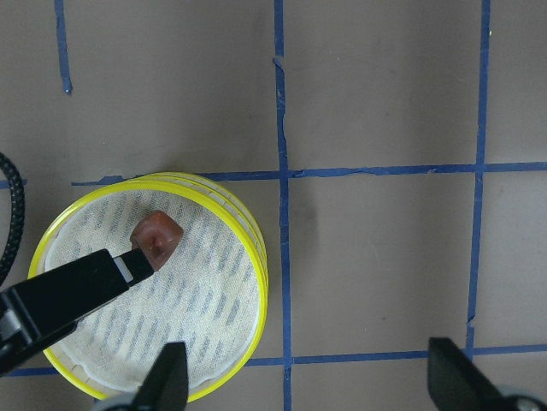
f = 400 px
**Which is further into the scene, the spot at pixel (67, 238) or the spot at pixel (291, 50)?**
Of the spot at pixel (67, 238) and the spot at pixel (291, 50), the one sitting further away is the spot at pixel (291, 50).

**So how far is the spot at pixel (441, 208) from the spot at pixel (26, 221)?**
A straight line from the spot at pixel (441, 208) to the spot at pixel (26, 221) would be 0.493 m long.

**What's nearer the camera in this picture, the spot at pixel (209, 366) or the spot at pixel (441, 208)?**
Between the spot at pixel (209, 366) and the spot at pixel (441, 208), the one closer to the camera is the spot at pixel (209, 366).

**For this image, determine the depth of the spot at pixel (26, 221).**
Along the camera's viewing axis, the spot at pixel (26, 221) is 0.467 m out.

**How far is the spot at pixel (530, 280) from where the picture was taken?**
The z-distance from the camera to the spot at pixel (530, 280) is 0.495 m.

